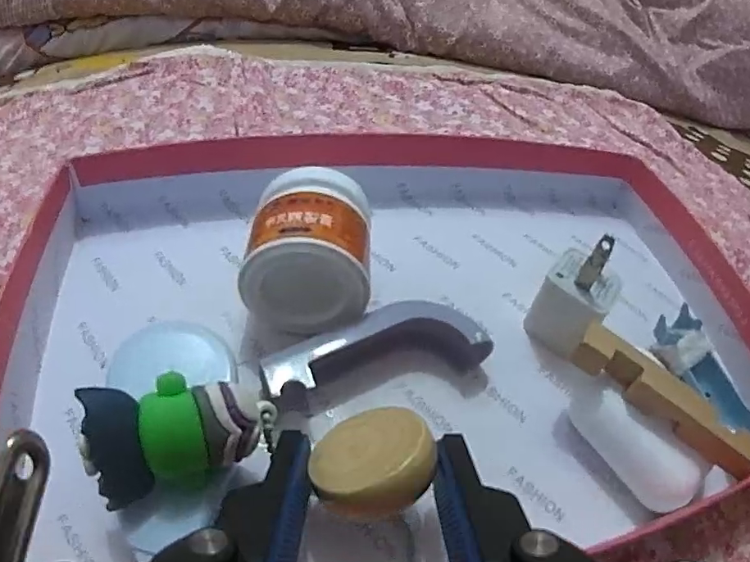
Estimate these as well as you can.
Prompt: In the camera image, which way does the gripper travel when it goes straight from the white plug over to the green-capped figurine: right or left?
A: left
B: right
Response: A

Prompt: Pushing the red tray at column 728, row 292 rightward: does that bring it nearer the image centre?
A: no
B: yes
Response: A

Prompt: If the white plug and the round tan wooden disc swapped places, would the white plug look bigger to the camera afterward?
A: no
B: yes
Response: B

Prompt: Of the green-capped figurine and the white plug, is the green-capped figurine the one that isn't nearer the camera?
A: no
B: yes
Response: A

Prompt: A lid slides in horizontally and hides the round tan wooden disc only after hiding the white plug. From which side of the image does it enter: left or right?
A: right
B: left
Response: A

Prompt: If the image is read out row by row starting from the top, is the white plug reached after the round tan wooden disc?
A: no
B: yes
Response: A

